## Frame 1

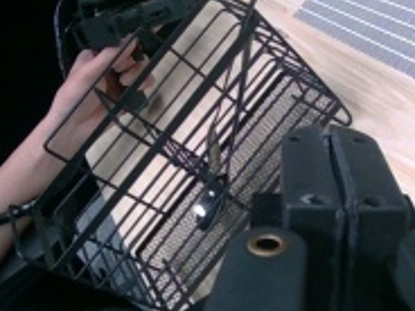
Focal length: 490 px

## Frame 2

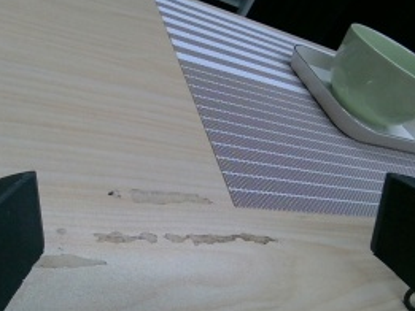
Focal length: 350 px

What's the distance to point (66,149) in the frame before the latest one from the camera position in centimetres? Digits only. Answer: 54.6
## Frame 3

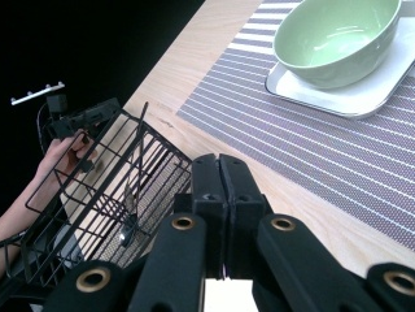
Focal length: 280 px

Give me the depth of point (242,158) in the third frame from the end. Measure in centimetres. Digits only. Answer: 43.6
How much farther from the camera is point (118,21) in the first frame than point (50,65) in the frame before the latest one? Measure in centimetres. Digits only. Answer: 26.4
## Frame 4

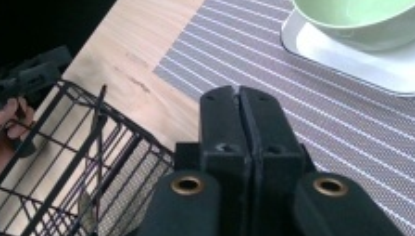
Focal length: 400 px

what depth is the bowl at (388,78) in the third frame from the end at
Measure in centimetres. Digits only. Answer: 32.4
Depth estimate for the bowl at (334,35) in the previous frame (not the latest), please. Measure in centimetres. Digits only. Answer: 34.9
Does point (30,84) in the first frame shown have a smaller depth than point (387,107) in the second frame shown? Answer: nope
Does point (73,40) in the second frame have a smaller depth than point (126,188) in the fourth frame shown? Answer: yep
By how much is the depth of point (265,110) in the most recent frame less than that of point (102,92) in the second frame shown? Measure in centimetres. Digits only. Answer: 11.9
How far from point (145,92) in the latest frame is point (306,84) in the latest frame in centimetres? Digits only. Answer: 20.3
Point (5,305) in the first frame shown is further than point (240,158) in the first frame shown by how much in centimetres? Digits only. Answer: 14.6
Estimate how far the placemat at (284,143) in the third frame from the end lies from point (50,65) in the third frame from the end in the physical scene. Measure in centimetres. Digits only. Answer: 17.6
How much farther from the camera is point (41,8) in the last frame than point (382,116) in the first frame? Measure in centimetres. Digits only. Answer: 77.1
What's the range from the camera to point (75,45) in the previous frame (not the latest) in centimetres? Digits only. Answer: 104.3
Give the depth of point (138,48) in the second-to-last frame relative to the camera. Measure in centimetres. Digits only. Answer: 119.4
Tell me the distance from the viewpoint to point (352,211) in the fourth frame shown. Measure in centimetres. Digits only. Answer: 6.6
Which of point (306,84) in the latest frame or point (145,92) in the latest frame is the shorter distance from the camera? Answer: point (306,84) in the latest frame
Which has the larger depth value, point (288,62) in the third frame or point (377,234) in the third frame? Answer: point (288,62) in the third frame
